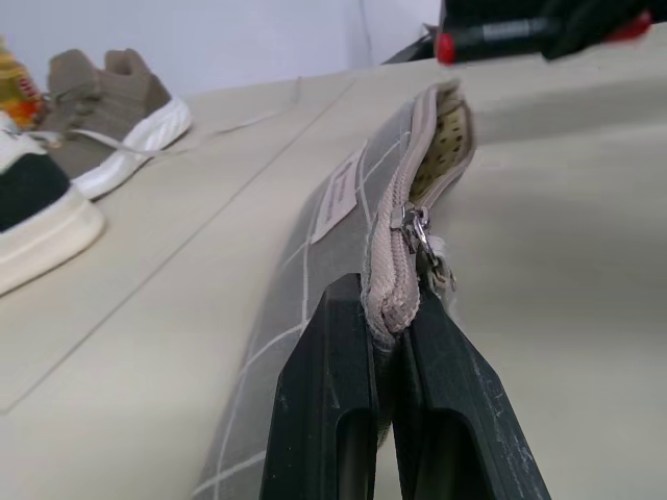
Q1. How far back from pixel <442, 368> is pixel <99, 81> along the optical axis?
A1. Roughly 33.7 centimetres.

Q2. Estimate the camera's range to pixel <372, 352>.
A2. Roughly 6.6 centimetres.

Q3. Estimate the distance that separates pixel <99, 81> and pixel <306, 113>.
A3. Roughly 21.1 centimetres.

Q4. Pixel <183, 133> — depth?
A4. Roughly 51.0 centimetres.

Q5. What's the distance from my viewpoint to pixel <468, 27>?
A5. Roughly 22.0 centimetres.

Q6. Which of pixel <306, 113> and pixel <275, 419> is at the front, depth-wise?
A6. Pixel <275, 419>.

